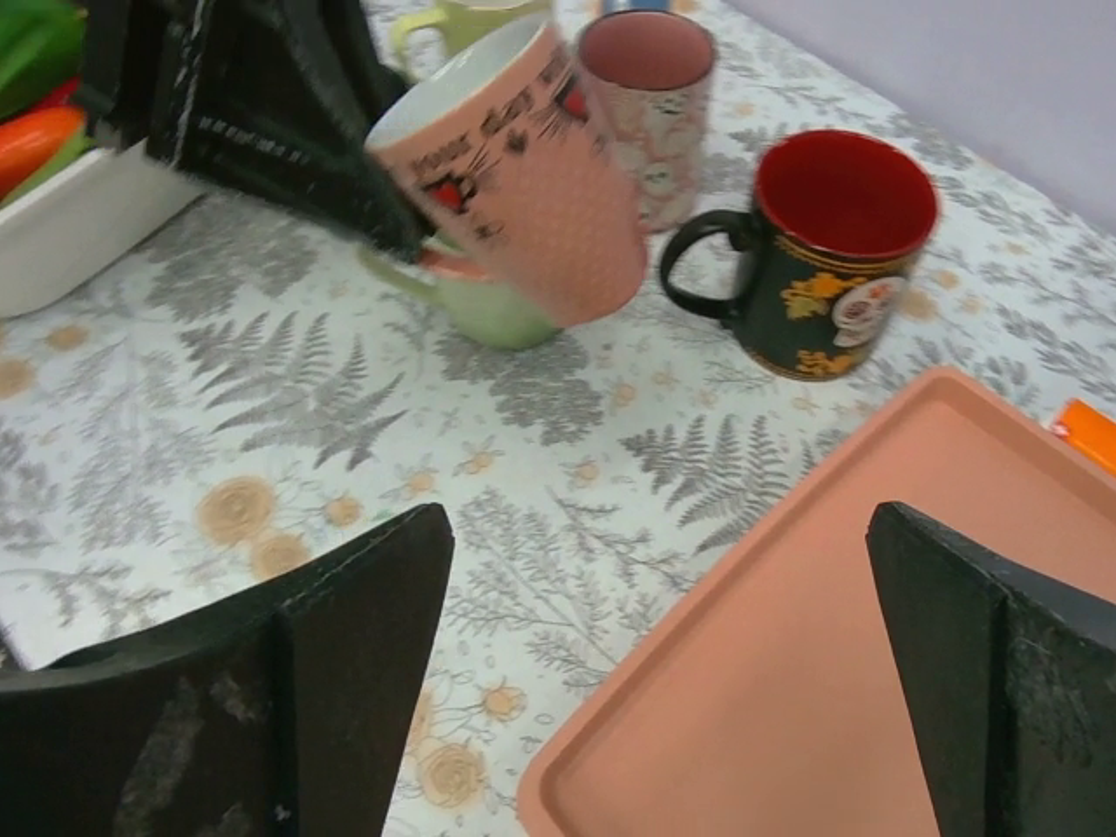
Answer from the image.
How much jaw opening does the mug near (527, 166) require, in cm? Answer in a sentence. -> The physical width of the mug near (527, 166) comes out to 5.8 cm.
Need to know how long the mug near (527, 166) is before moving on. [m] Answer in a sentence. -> The longest visible dimension of the mug near (527, 166) is 0.099 m.
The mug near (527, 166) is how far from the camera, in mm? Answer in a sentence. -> The mug near (527, 166) is at a depth of 221 mm.
